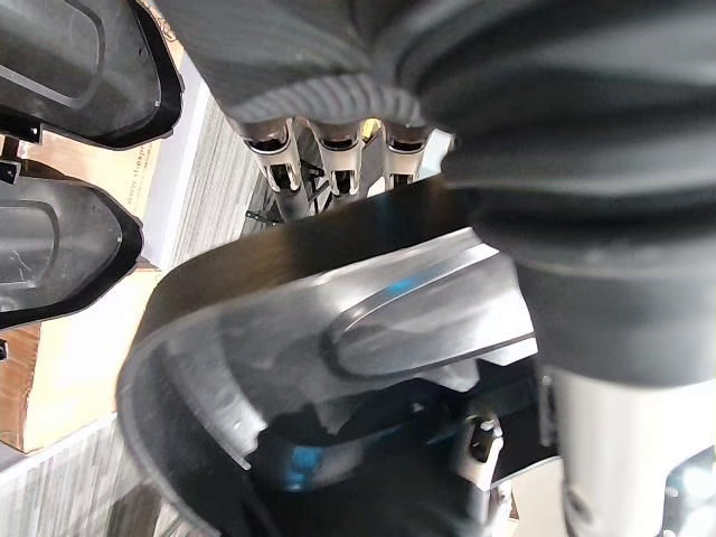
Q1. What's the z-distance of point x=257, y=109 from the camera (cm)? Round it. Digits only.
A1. 9

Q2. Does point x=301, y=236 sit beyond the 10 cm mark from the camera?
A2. no

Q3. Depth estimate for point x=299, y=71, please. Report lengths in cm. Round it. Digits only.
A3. 7

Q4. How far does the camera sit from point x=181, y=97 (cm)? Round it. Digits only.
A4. 36

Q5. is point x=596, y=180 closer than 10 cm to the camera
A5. yes

